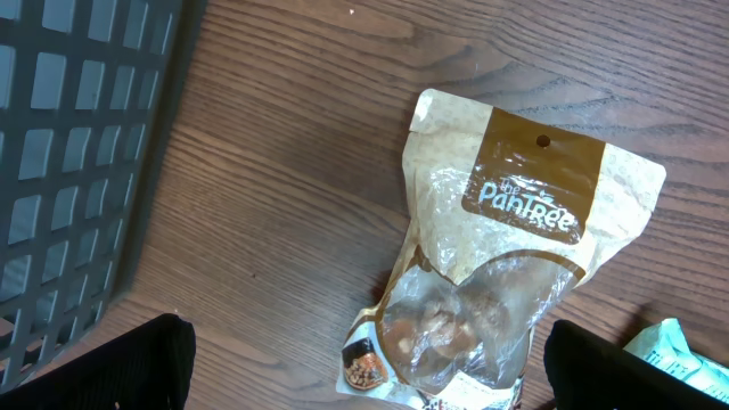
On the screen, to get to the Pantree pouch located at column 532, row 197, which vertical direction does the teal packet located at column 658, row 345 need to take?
up
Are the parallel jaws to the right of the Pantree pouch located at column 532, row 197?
no
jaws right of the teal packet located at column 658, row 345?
no
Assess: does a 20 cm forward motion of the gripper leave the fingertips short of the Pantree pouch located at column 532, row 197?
no
